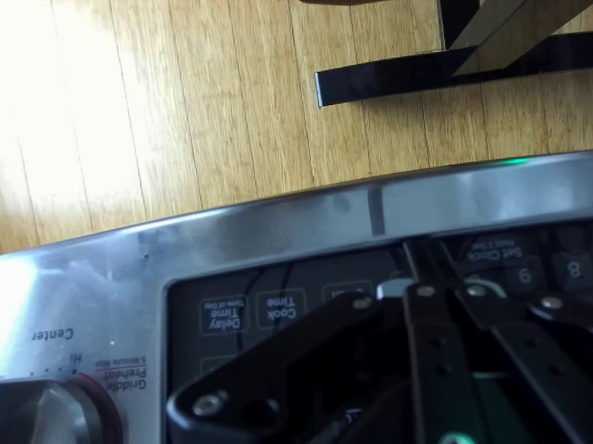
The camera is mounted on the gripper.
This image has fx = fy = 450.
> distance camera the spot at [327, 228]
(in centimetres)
I'd say 17.9 cm.
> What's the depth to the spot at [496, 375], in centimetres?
9.3 cm.
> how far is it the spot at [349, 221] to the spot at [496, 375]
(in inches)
Roughly 3.7 in in a straight line.
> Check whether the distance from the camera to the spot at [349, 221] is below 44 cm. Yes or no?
yes
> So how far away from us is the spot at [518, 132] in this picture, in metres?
Its depth is about 1.004 m.
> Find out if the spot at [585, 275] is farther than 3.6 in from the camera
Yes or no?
yes
